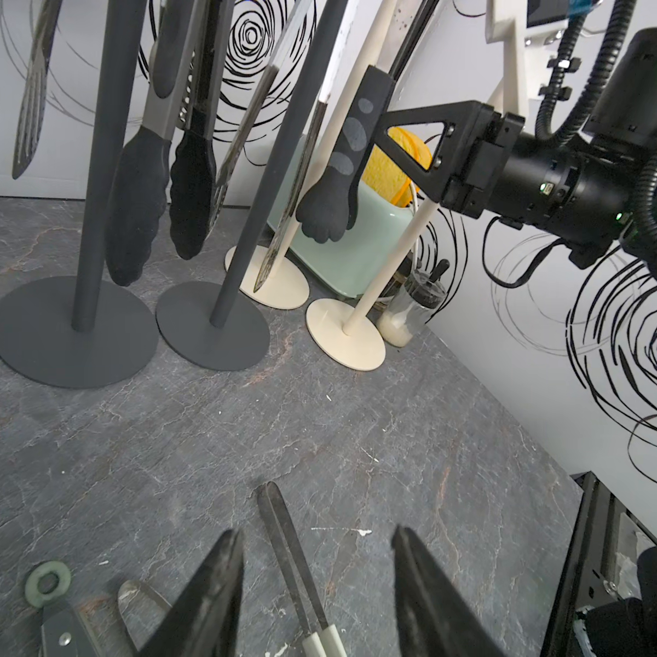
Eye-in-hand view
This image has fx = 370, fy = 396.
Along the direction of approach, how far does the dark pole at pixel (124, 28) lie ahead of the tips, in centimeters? Along the tool axis, the dark pole at pixel (124, 28) sits beyond the tool tip by 20.3 cm.
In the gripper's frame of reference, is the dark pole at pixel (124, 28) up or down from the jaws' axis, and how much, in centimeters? The up/down move of the end effector in its own frame that lines it up with the dark pole at pixel (124, 28) is 13.9 cm up.
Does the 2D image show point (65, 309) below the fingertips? No.
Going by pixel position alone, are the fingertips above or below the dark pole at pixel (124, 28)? In the image, the fingertips are below the dark pole at pixel (124, 28).
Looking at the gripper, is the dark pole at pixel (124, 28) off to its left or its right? Aligning the TCP with the dark pole at pixel (124, 28) requires a shift to the left.
